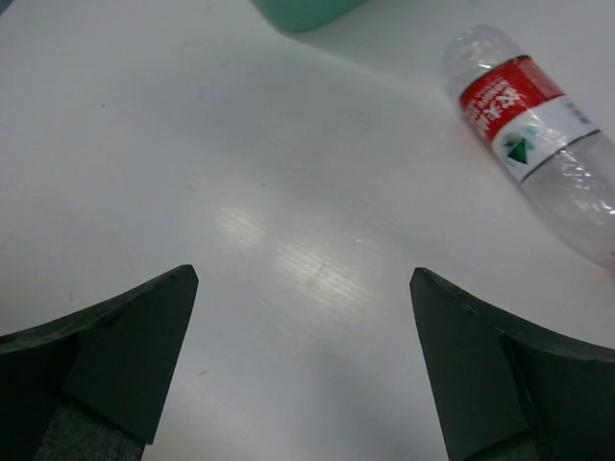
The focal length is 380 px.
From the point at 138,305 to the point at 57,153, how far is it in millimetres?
425

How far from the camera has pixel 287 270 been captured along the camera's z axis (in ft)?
1.10

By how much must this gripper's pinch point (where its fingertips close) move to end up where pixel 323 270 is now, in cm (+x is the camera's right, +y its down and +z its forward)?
(1.2, 1.8, 18.0)

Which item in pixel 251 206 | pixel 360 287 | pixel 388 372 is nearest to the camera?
pixel 388 372

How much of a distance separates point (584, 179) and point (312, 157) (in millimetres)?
219

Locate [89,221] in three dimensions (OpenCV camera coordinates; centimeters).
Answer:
(-23.8, -0.7, 39.4)

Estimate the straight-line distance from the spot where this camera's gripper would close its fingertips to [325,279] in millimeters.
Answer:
180

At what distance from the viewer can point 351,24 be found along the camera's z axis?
0.40 m

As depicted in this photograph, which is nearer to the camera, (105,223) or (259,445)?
(259,445)

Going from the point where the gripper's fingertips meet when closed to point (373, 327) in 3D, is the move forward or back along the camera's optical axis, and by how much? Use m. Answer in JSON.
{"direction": "forward", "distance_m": 0.157}

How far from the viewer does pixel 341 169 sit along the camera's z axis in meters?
0.35

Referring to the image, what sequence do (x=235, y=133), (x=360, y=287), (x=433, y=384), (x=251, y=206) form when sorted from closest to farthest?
1. (x=433, y=384)
2. (x=360, y=287)
3. (x=251, y=206)
4. (x=235, y=133)

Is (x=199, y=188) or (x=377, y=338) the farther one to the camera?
(x=199, y=188)

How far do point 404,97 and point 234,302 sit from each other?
24.9 centimetres

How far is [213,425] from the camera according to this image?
0.31 meters

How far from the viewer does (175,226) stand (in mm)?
371

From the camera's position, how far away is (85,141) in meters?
0.43

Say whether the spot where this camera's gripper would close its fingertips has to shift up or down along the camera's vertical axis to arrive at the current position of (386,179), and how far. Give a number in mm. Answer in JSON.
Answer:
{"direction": "up", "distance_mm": 63}

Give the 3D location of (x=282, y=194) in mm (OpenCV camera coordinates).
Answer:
(-32, -31, 358)

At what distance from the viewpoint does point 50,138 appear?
43.9 centimetres

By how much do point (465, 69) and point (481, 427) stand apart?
0.28 metres

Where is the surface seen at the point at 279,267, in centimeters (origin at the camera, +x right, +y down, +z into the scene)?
(-3.3, 3.6, 33.8)

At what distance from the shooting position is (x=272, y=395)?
307mm

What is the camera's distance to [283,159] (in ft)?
1.21

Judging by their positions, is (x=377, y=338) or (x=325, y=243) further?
(x=325, y=243)

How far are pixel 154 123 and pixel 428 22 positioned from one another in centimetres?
30.9
